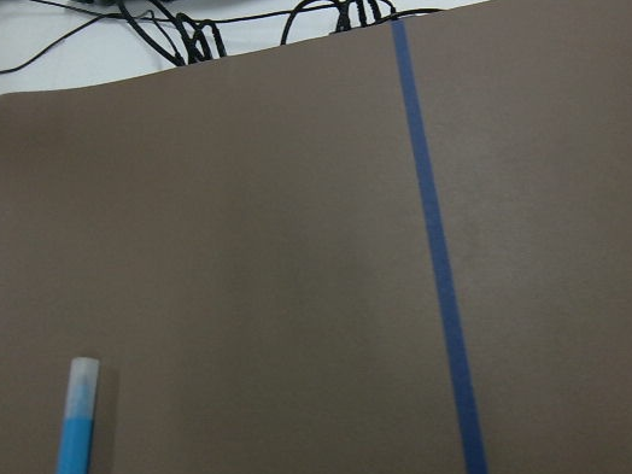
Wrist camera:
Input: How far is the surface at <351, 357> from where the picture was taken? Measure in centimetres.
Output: 31.2 cm
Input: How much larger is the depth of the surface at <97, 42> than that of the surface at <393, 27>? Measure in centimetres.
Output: 24.8 cm
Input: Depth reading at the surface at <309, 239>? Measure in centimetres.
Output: 35.6 cm
